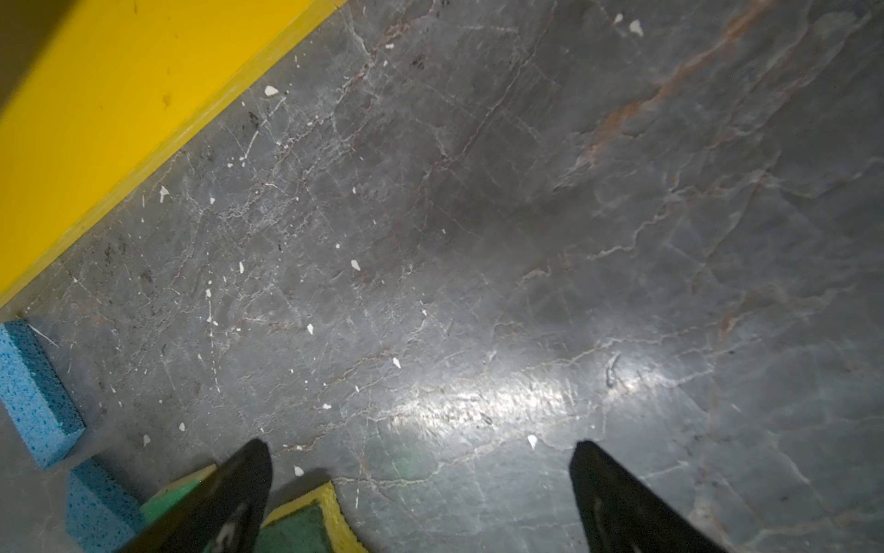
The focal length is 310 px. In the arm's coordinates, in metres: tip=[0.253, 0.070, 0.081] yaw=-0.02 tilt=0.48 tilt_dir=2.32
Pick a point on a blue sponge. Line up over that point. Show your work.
Blue sponge: at (102, 521)
Where the gripper would land: (466, 361)
Gap right in the image ≈ -0.323 m
Gap up in the image ≈ -0.176 m
Image right, in the arm's axes = (cos(yaw), sin(yaw)) = (cos(-0.02), sin(-0.02)) = (1.000, -0.020)
Image up, in the arm's axes = (-sin(yaw), cos(yaw)) = (0.020, 1.000)
Move = gap right × image right + gap up × image up = -0.323 × (1.000, -0.020) + (-0.176) × (0.020, 1.000) = (-0.327, -0.170) m
Goal = tip + move = (0.253, 0.070) + (-0.327, -0.170) = (-0.074, -0.100) m
Length of the move = √((-0.327)² + (-0.170)²) = 0.369 m
Already lined up (within 0.02 m)? 0.369 ≥ 0.02, so no
